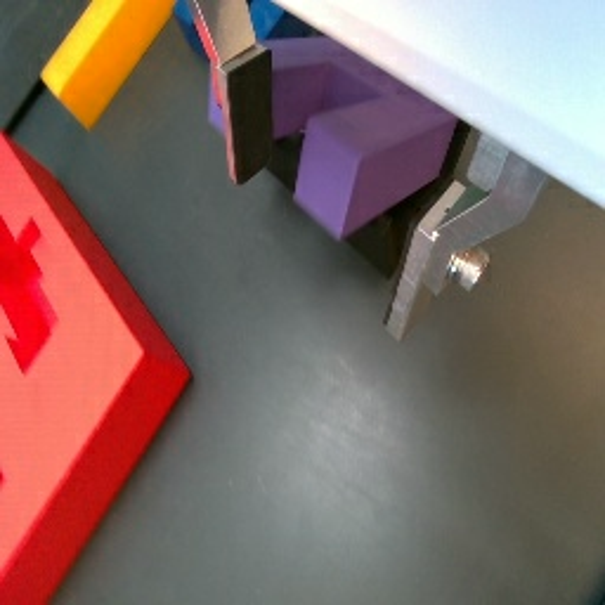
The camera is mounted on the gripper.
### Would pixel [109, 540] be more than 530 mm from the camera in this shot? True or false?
False

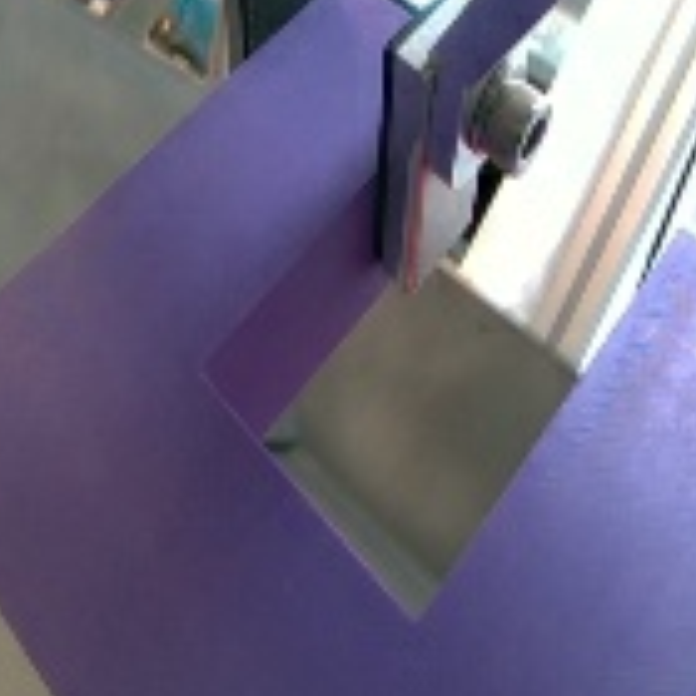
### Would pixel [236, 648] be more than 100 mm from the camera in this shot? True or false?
True

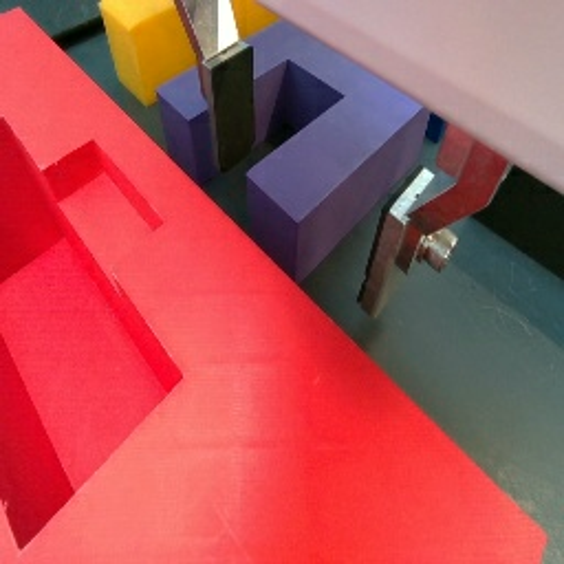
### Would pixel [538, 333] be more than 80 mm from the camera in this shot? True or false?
True

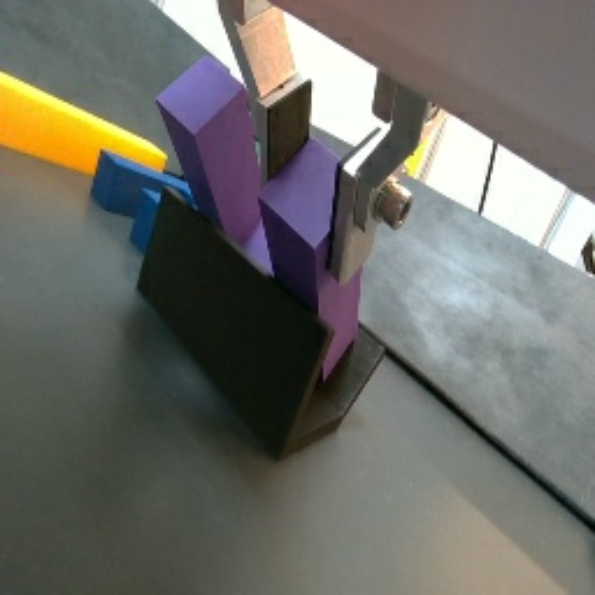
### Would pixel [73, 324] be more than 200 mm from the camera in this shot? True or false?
False

